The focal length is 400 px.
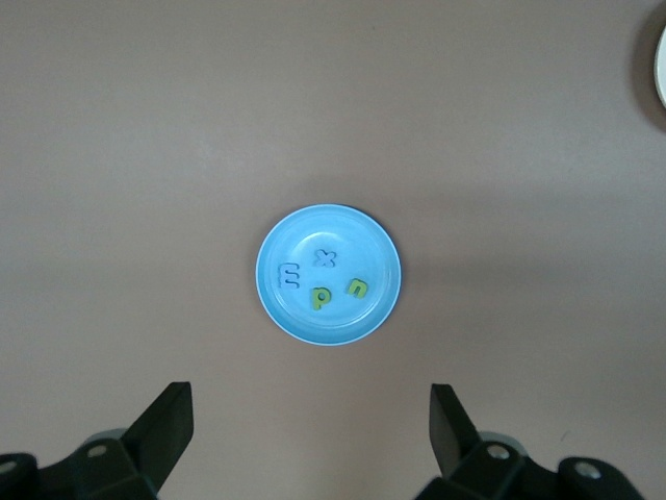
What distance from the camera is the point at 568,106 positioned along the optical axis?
1.734 ft

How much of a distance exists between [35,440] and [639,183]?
989 mm

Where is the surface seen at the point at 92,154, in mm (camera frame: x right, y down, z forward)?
(-341, -139, 559)

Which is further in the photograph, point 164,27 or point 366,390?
point 366,390

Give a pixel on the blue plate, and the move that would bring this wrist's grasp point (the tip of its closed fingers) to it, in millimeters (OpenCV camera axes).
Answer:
(358, 318), offset (42, 29, 416)

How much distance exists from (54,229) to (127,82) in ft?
0.778

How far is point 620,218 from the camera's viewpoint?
1.817ft

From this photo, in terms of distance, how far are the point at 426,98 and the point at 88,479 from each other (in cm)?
54.0

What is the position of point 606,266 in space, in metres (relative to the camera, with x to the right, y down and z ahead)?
(0.383, 0.017, 0.567)

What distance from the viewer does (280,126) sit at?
1.788 ft

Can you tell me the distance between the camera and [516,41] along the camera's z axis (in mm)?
516

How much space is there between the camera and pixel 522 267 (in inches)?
22.47

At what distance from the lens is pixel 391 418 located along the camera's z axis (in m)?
0.621

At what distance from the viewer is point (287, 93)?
1.760 feet

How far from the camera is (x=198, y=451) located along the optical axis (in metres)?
0.644

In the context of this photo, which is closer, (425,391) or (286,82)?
(286,82)

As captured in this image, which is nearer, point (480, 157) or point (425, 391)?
point (480, 157)

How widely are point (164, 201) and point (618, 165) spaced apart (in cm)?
62.7
